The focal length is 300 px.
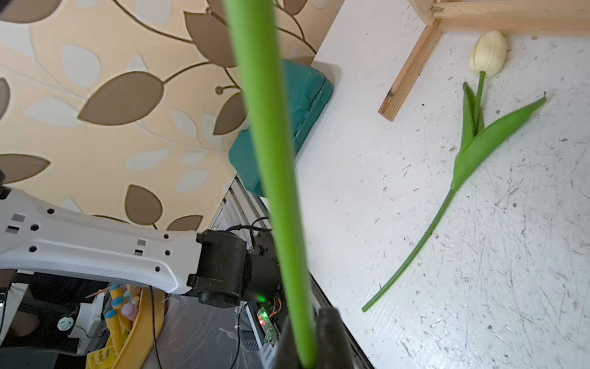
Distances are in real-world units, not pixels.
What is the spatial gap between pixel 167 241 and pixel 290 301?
1.154 ft

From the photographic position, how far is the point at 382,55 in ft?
1.500

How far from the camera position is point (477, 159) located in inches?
11.39

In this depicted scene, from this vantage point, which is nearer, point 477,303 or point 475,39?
point 477,303

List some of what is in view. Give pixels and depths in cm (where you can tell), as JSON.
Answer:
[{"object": "wooden rack", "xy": [408, 78], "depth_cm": 38.6}, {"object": "cream-headed tulip", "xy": [263, 85]}]

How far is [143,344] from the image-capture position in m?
0.748

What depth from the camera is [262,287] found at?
44.4 cm

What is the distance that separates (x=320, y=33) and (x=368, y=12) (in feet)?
0.544

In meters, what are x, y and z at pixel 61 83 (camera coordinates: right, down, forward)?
(-0.395, -0.161, 0.511)

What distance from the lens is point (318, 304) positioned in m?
0.404

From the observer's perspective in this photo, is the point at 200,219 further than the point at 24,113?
Yes

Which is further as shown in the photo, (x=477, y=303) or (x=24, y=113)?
(x=24, y=113)

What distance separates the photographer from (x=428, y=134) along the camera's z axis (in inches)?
13.80

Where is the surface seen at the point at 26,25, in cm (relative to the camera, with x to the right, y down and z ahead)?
(-41.3, -22.9, 46.0)

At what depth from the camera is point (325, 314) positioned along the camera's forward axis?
0.089 metres

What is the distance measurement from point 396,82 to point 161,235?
35.4 cm

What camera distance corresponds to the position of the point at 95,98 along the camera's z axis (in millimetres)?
540

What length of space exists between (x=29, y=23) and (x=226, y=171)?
0.407 metres
